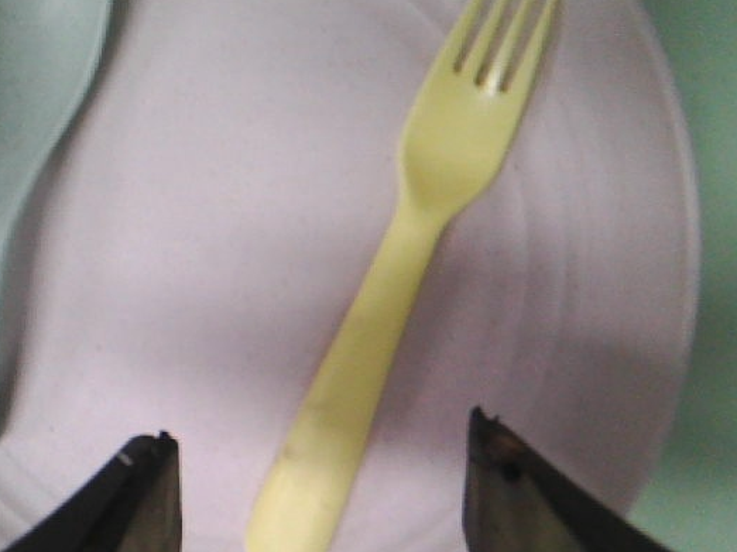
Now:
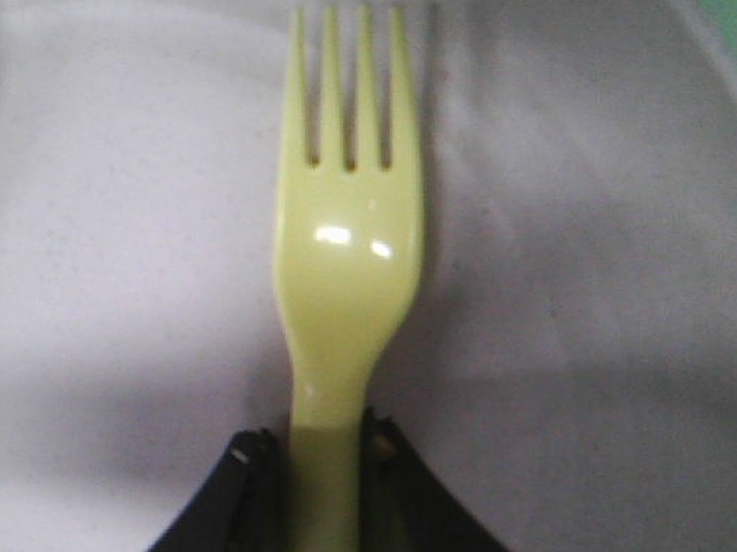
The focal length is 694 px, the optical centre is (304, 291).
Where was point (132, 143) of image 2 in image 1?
[250, 26]
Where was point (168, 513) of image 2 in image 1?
[247, 287]
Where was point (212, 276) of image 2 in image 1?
[294, 120]
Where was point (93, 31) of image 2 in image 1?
out of view
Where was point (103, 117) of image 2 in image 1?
[233, 8]
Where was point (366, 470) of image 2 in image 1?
on the gripper
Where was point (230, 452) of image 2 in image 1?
on the gripper
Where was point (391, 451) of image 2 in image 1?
on the gripper
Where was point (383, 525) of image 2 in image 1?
on the gripper
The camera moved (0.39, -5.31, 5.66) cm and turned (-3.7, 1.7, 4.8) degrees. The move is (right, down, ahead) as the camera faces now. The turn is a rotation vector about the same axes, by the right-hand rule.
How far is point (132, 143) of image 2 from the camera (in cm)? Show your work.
Same point in image 1: (250, 26)
Lens distortion: small
Corrected for the turn = (250, 26) rotated by (3.7, -1.7, -4.8) degrees = (203, -21)
Shift in y = -21 - 143 = -164 px
Pixels from centre = -21 - 291 = -312 px
Depth = (focal length * move down - pixels from centre * move ahead) / shift = (694 * (-5.31) - (-312) * 5.66) / (-164) = (-3685.14 - (-1765.92)) / (-164) = -1919.22 / (-164) = 11.7 cm
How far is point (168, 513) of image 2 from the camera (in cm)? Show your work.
Same point in image 1: (247, 287)
Lens distortion: small
Corrected for the turn = (247, 287) rotated by (3.7, -1.7, -4.8) degrees = (224, 248)
Shift in y = 248 - 513 = -265 px
Pixels from centre = 248 - 291 = -43 px
Depth = (focal length * move down - pixels from centre * move ahead) / shift = (694 * (-5.31) - (-43) * 5.66) / (-265) = (-3685.14 - (-243.38)) / (-265) = -3441.76 / (-265) = 13.0 cm
